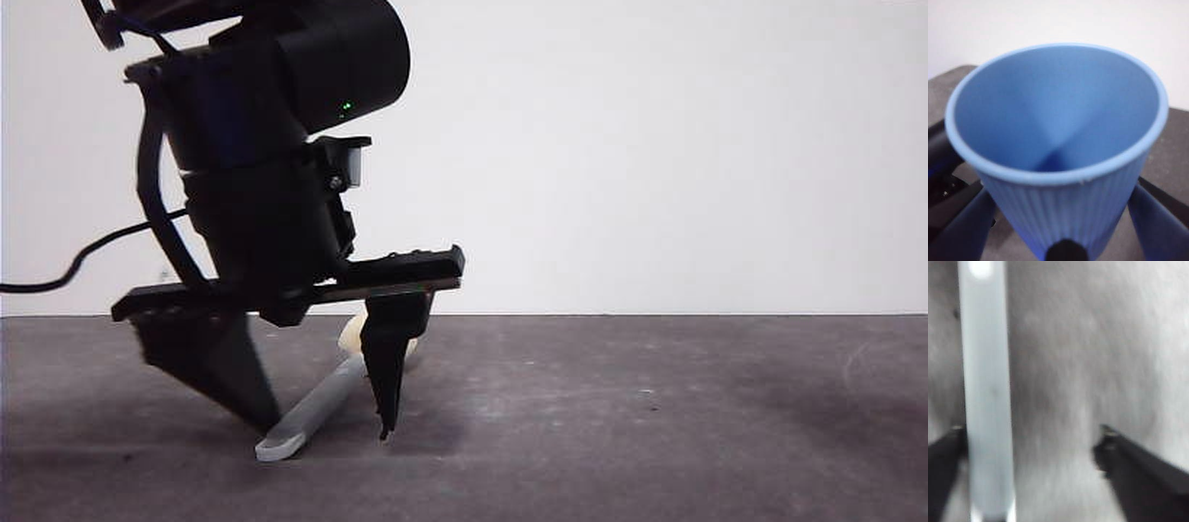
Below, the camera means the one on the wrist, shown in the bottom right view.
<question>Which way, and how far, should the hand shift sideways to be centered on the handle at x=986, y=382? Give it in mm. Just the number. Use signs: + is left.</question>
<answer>19</answer>
